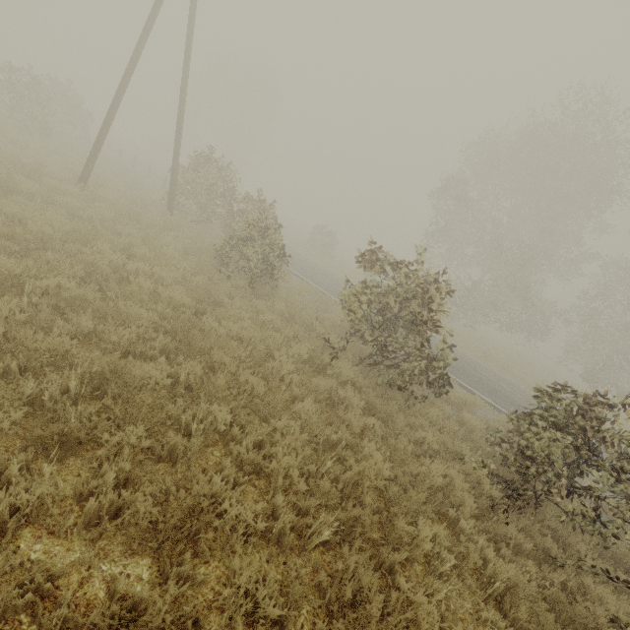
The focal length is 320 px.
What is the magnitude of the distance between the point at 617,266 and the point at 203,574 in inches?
1285

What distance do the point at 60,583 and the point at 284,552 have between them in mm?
1919

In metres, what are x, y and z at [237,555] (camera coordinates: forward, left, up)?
(2.60, 0.64, -1.99)

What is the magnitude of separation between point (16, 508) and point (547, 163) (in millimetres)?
28622

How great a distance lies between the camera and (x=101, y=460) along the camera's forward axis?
3.32 meters

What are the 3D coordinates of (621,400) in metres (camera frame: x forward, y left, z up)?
(5.08, -4.94, -1.37)

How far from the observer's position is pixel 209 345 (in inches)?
212

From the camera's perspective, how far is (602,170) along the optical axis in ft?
70.5

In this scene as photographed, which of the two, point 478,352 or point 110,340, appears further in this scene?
point 478,352

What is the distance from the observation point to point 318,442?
209 inches

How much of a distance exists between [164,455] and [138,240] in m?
6.75

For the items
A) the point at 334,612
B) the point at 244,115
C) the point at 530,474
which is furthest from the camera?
the point at 244,115

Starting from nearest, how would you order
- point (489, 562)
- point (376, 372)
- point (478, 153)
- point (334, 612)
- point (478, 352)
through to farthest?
1. point (334, 612)
2. point (489, 562)
3. point (376, 372)
4. point (478, 352)
5. point (478, 153)

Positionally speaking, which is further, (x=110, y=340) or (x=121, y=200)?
(x=121, y=200)

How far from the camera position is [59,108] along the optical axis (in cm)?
2106

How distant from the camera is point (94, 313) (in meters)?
5.34

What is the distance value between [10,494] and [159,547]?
1364mm

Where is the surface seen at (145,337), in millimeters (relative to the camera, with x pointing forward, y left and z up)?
(5602, 3020, -394)

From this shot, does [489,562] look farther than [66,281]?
No

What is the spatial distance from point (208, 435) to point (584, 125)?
30561 mm

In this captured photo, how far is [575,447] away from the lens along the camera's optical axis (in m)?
5.04
